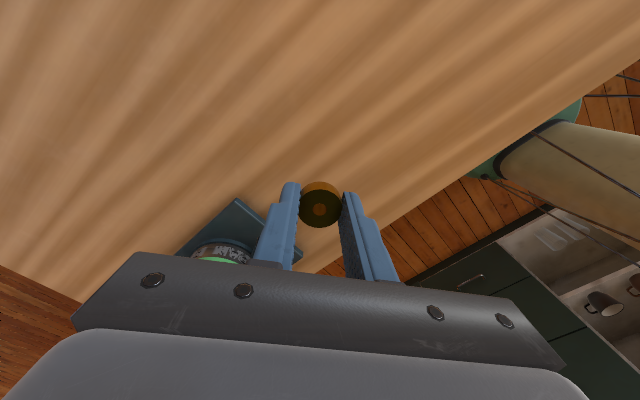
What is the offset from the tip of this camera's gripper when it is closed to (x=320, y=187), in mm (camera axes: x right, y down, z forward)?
(1, -8, -15)

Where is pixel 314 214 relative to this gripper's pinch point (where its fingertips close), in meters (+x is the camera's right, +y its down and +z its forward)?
(-0.003, 0.009, -0.008)

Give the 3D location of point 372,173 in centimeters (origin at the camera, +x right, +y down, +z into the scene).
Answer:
(7.2, -3.6, 31.9)

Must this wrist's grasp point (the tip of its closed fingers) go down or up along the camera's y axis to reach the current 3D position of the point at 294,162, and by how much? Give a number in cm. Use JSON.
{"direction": "up", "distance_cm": 5.0}

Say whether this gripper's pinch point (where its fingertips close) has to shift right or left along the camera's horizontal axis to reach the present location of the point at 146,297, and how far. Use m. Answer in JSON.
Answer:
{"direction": "left", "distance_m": 0.037}

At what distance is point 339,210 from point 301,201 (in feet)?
0.080

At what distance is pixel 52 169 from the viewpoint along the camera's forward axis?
0.306 m

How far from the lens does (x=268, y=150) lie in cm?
30.0

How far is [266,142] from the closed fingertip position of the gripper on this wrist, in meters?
0.174

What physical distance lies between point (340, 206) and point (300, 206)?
0.081 ft

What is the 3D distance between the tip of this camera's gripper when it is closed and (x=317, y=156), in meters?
0.163

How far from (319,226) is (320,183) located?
28 mm

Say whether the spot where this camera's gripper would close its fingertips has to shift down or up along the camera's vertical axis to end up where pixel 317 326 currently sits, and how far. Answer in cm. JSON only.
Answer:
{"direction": "down", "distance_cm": 2.8}

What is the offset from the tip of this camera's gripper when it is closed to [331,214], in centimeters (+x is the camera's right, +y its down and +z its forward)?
(0.8, 0.9, -0.7)

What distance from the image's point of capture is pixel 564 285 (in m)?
1.458

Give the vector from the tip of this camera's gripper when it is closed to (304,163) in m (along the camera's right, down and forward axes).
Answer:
(-0.020, -0.049, 0.157)

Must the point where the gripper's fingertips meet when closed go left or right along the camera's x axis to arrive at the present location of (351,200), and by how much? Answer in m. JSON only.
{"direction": "right", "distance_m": 0.019}

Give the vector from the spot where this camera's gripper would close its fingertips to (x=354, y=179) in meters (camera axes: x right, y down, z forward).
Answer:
(0.048, -0.029, 0.170)

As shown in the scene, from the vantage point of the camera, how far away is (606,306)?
0.937 meters

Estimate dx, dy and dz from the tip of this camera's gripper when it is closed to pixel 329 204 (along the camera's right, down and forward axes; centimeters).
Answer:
(0.6, 0.3, -1.1)
